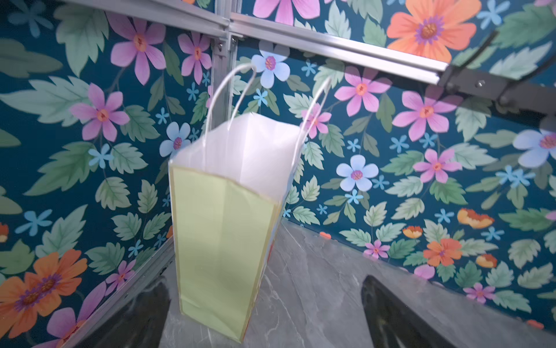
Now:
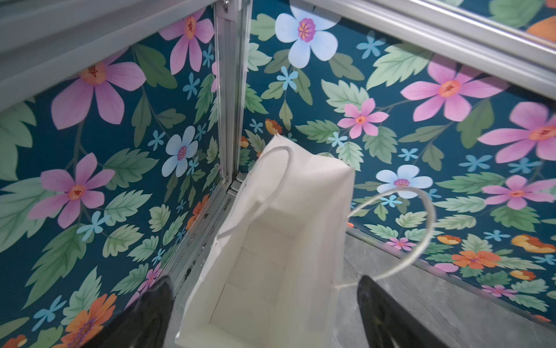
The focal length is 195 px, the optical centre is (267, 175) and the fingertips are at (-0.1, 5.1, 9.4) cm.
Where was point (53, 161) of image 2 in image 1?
[100, 81]
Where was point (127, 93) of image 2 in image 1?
[153, 68]
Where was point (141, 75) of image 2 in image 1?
[163, 62]
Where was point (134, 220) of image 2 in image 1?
[128, 180]
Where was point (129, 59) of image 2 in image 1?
[160, 48]
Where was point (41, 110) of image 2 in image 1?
[108, 45]
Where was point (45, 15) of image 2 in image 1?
out of view
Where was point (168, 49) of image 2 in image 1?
[182, 57]
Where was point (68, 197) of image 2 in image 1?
[96, 114]
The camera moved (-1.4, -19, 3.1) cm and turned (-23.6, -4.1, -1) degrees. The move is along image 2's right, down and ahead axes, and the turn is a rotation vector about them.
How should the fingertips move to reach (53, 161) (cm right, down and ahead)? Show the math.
Same point in image 1: (100, 81)
Lens distortion: small
Without the rotation = (100, 81) rotated by (23.6, 4.1, 1) degrees = (71, -43)
Shift in y = -43 − 161 = -204 px
Pixels from centre = -43 − 175 = -218 px
Depth = (focal length × move down − pixels from centre × move ahead) / shift = (195 × (-19) − (-218) × 3.1) / (-204) = (-3705 − (-675.8)) / (-204) = -3029.2 / (-204) = 14.8 cm
Right of the camera = (x − centre x) × depth / focal length = (53 − 267) × 14.8 / 195 = -16.2 cm
Down from the camera = (y − centre y) × depth / focal length = (161 − 175) × 14.8 / 195 = -1.1 cm
From the fingertips = (right, down, depth) − fingertips = (-16.2, -1.1, 14.8) − (-0.1, 5.1, 9.4) = (-16.1, -6.2, 5.4) cm
Between the fingers? no
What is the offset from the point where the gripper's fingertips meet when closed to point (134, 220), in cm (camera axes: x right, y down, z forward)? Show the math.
Same point in image 1: (128, 180)
Lens distortion: small
Without the rotation = (128, 180) rotated by (23.6, 4.1, 1) degrees = (139, 95)
Shift in y = 95 − 220 = -125 px
Pixels from centre = 95 − 175 = -80 px
Depth = (focal length × move down − pixels from centre × move ahead) / shift = (195 × (-19) − (-80) × 3.1) / (-125) = (-3705 − (-248)) / (-125) = -3457 / (-125) = 27.7 cm
Right of the camera ≈ -18.9 cm
Down from the camera ≈ 5.9 cm
From the fingertips = (right, down, depth) − fingertips = (-18.9, 5.9, 27.7) − (-0.1, 5.1, 9.4) = (-18.8, 0.8, 18.3) cm
Between the fingers? no
